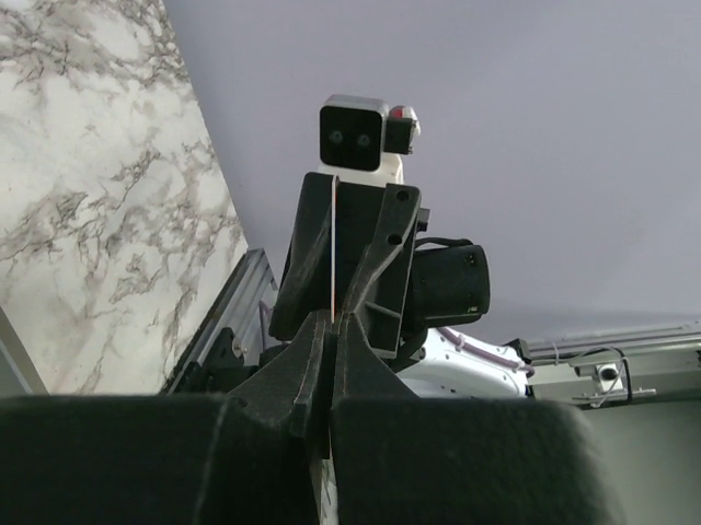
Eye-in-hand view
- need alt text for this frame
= Wrist view of black gripper jaws facing another robot arm beside a marbled surface.
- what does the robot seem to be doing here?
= It looks like two grippers are meeting at a thin, flat item, maybe to hand it over.
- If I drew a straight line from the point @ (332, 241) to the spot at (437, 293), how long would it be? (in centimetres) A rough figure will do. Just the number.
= 12
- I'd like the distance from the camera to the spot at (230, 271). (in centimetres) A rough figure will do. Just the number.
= 66
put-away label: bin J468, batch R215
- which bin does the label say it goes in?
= It goes in bin J468.
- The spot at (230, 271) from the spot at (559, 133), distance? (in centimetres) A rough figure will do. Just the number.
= 54
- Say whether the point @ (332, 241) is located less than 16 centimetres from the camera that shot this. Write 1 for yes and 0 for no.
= 0
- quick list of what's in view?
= black gripper jaws, robot arm, camera module, marbled surface, metal rails, cables
